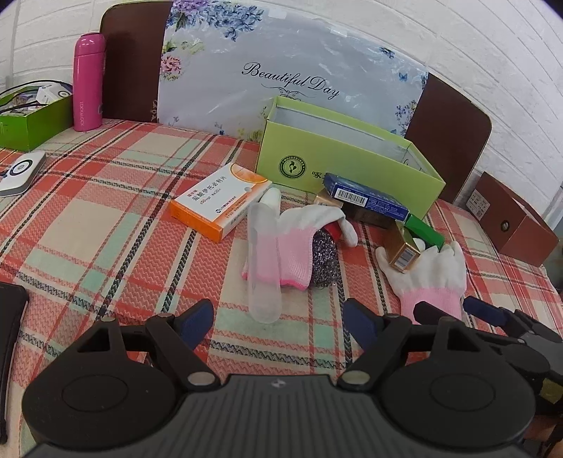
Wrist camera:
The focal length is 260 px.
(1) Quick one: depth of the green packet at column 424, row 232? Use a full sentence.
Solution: Seen from the camera, the green packet at column 424, row 232 lies at a depth of 30.8 cm.
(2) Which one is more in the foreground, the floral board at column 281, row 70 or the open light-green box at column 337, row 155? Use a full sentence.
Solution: In the comparison between the floral board at column 281, row 70 and the open light-green box at column 337, row 155, the closer to the camera is the open light-green box.
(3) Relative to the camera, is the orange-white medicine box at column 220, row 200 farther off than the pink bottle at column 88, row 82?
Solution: no
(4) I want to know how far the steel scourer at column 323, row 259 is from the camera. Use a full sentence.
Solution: The steel scourer at column 323, row 259 lies at roughly 22.1 cm from the camera.
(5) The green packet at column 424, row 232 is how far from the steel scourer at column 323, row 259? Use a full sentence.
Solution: Measured point to point, the steel scourer at column 323, row 259 and the green packet at column 424, row 232 are 17.9 cm apart.
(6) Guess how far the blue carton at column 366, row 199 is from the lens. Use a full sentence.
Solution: The distance between the lens and the blue carton at column 366, row 199 is 29.9 cm.
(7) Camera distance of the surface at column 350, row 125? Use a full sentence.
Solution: Seen from the camera, the surface at column 350, row 125 lies at a depth of 43.2 cm.
